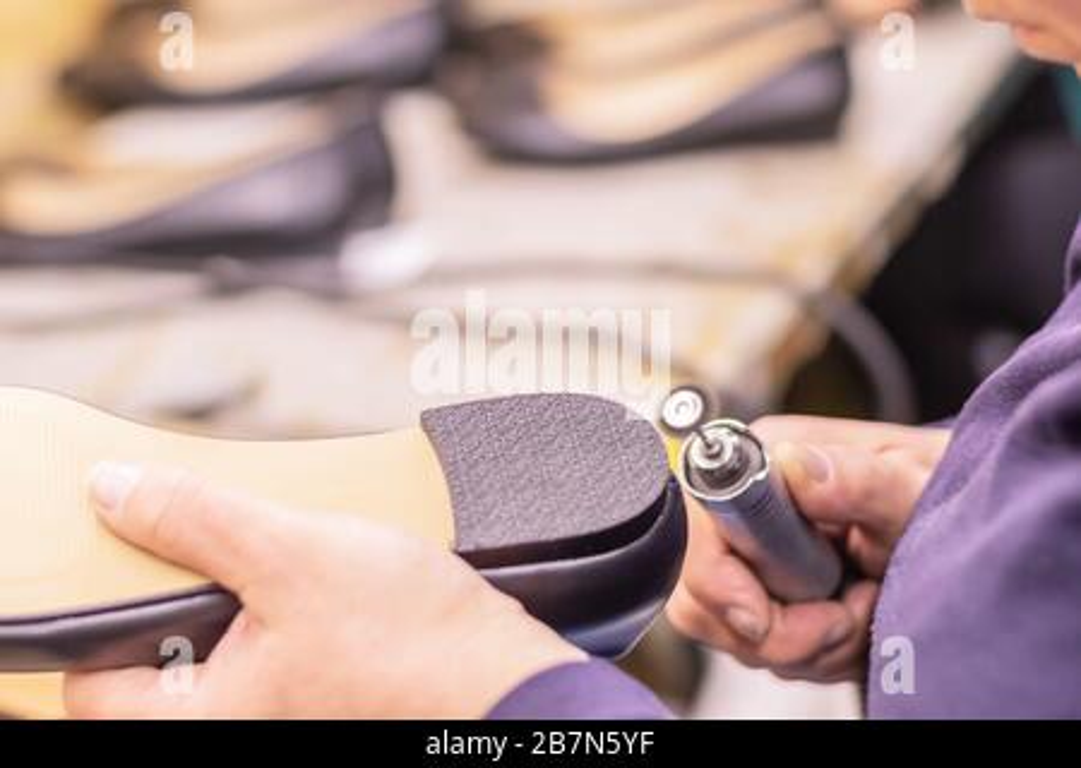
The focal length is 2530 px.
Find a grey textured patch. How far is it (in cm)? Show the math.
Location: (544, 469)
Edge pixels: (443, 469), (666, 466)
Apparent size = sqrt((666 - 443)^2 + (469 - 466)^2) = 223 px
Physical size ≈ 6.2 cm
Distance = focal length * physical size / apparent size = 2530 * 6.2 / 223 = 70.3 cm
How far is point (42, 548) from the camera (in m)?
0.682
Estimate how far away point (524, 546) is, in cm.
67.9
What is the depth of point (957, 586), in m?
0.653
